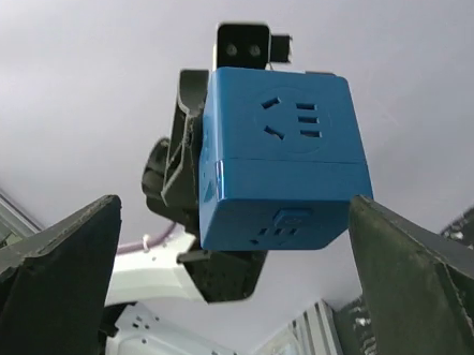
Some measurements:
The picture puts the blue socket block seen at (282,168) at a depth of 6 in.
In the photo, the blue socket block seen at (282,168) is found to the right of the gripper.
